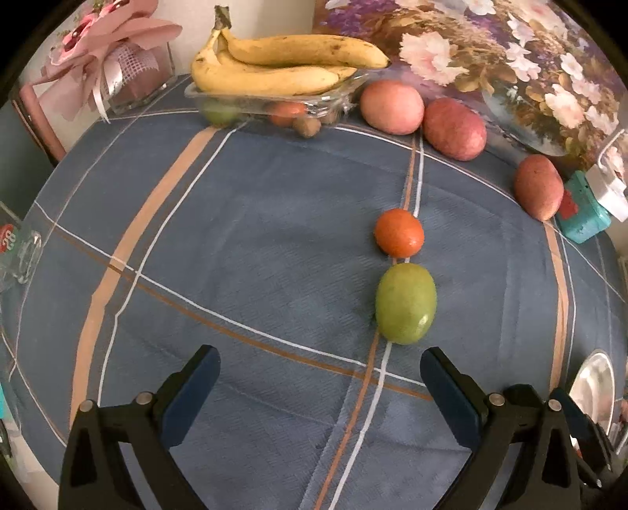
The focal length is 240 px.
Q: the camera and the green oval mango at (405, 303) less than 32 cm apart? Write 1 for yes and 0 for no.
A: 1
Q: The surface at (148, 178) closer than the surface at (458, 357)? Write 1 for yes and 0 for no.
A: 0
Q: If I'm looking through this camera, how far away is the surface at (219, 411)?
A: It's roughly 13.0 cm from the lens.
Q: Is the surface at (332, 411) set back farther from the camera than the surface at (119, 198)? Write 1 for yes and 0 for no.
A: 0
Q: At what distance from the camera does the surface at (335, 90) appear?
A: Roughly 17.6 cm from the viewpoint.
